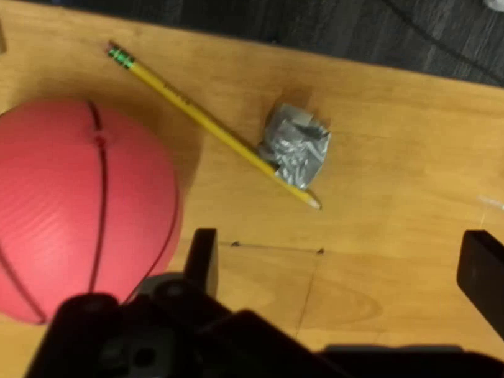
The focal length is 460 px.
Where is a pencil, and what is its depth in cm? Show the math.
Position in the image: (187, 106)
Edges: (107, 46), (321, 207)
Size in the image = √((321 - 107)² + (207 - 46)²) = 268 px
Real size ≈ 18.0 cm
Distance = focal length · real size / size in the image = 460 · 18.0 / 268 = 30.9 cm
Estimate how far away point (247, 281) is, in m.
0.358
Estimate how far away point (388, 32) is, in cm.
122.6
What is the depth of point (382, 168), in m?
0.338
